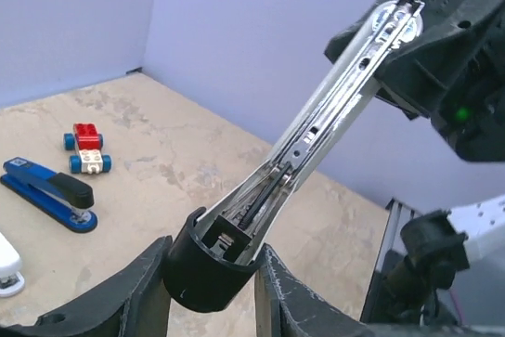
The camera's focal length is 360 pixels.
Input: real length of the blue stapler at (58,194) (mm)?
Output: about 147 mm
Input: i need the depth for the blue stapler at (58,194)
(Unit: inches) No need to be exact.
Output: about 19 in
